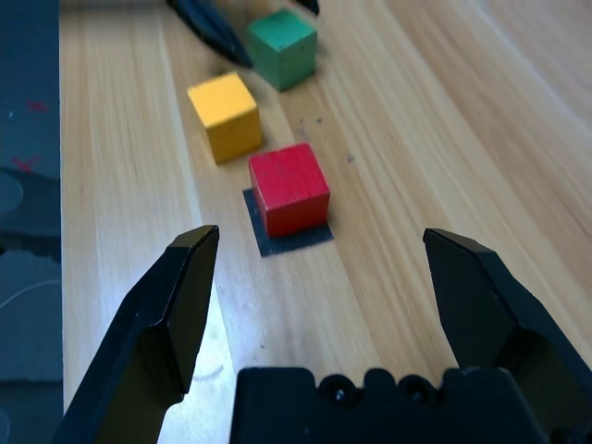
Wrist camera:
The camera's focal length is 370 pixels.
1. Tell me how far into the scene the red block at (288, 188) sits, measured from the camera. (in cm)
about 21.6 cm
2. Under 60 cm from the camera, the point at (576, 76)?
yes
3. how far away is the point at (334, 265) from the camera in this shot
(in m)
about 0.233 m
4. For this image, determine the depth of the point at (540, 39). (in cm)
about 34.6 cm
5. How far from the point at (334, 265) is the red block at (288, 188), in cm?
about 5.8 cm
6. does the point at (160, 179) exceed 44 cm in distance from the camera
no
